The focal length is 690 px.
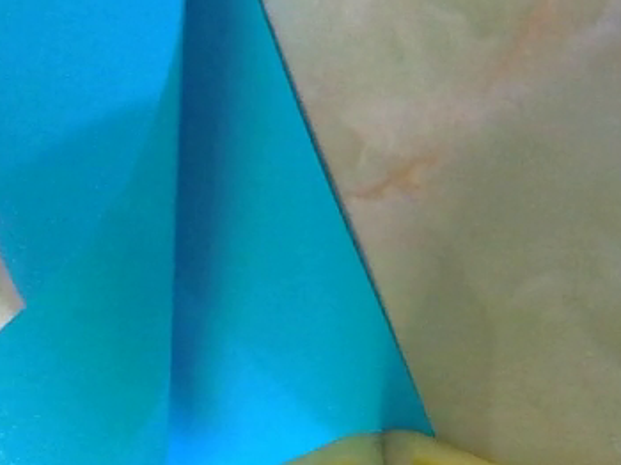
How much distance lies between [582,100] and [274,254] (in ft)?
0.15

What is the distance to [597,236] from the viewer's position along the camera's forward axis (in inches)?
2.45

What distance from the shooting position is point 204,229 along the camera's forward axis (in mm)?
100

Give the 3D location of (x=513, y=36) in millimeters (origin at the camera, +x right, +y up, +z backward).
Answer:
(18, 18, -60)

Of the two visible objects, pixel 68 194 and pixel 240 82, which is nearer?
pixel 240 82

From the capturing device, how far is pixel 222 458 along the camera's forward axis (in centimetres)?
12.2

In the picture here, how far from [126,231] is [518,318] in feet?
0.19

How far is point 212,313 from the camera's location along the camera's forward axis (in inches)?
4.20

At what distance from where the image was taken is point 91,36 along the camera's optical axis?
10.1 centimetres

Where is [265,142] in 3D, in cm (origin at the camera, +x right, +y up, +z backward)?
(-0.5, 1.1, -8.6)

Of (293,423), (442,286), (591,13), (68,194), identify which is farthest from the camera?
(68,194)

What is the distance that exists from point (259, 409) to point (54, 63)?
63mm

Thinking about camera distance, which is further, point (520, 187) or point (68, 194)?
point (68, 194)

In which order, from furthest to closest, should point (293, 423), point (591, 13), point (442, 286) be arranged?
point (293, 423)
point (442, 286)
point (591, 13)

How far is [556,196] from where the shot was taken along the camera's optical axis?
0.208ft

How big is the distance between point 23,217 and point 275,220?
2.91 inches

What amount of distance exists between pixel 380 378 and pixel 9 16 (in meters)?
0.08

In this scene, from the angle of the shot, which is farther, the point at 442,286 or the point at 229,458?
the point at 229,458

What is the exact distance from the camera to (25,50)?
0.11m

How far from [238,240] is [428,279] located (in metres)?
0.03

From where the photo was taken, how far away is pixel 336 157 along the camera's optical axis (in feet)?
0.27

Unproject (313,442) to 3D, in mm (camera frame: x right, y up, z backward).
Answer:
(1, -31, -104)

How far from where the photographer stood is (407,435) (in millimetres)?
88
